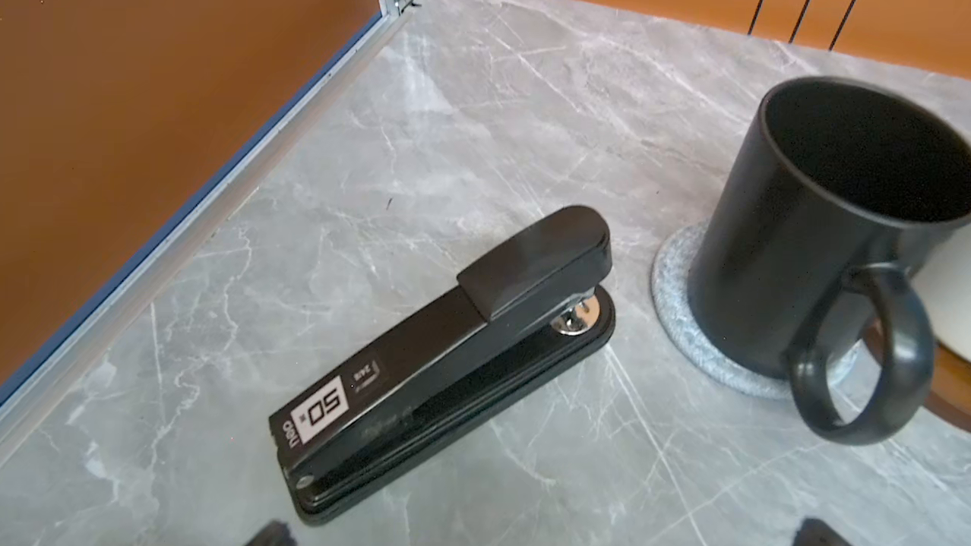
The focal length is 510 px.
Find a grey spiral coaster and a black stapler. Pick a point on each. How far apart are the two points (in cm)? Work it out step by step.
Grey spiral coaster: at (682, 244), depth ≈ 28.3 cm
Black stapler: at (526, 317), depth ≈ 20.0 cm
Gap in the image plane ≈ 8.8 cm
Depth gap = 28.3 − 20.0 = 8.3 cm
Distance = √(gap in the image plane² + depth gap²) = √(8.8² + 8.3²) = 12.1 cm
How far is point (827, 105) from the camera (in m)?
0.218
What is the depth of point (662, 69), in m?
0.406
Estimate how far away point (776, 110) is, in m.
0.210
